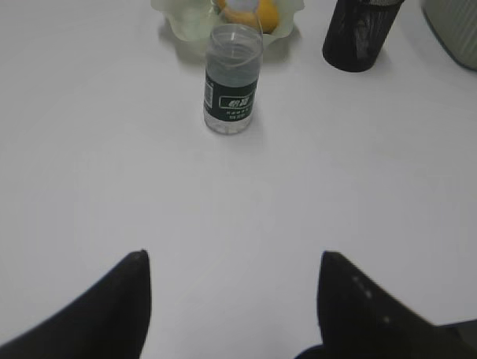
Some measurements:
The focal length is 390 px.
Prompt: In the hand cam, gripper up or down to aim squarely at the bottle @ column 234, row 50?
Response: Up

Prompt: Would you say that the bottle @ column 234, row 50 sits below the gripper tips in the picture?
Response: No

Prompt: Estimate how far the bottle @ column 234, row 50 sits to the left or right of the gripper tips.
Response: 0.5 centimeters to the right

